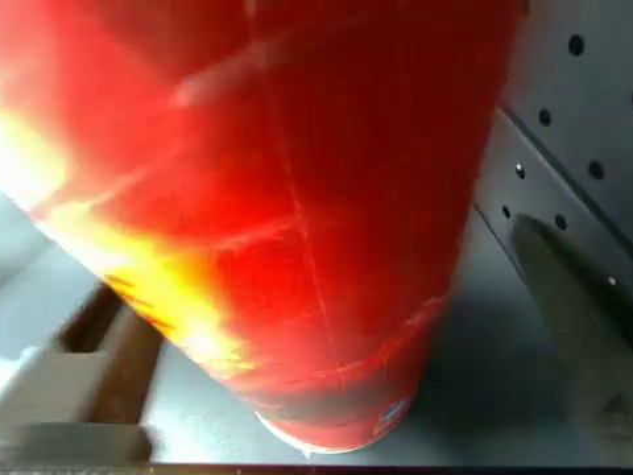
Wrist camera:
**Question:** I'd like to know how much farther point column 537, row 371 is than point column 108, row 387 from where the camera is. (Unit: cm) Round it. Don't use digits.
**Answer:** nine centimetres

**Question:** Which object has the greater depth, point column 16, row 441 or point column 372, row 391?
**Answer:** point column 372, row 391

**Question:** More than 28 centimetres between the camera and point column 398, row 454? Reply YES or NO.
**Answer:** NO

